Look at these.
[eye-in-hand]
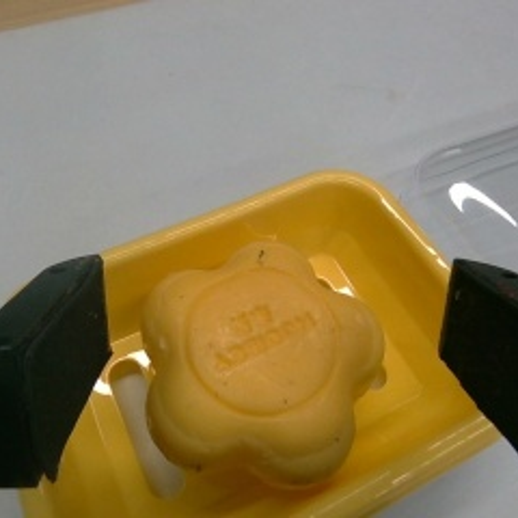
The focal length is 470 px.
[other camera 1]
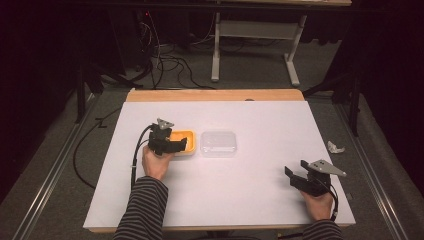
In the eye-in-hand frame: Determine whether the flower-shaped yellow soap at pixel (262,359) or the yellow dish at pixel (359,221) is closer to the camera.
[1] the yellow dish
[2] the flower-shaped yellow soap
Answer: [2]
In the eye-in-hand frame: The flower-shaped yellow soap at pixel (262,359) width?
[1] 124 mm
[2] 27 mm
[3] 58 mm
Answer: [3]
